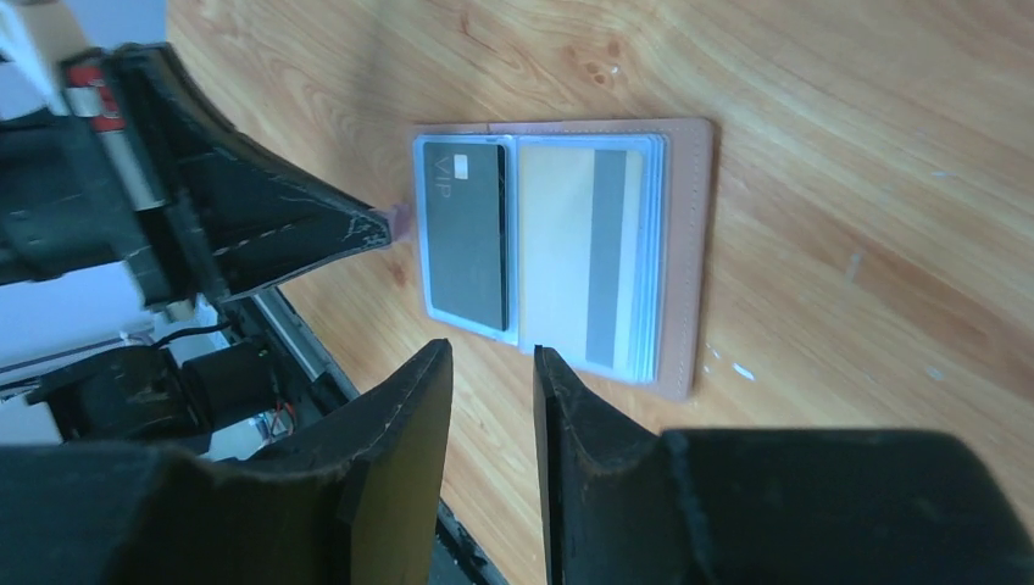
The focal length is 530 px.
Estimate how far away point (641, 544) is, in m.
0.044
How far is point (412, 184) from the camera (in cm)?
28.1
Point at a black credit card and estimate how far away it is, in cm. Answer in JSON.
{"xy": [465, 167], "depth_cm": 23.8}
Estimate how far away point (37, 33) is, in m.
0.179
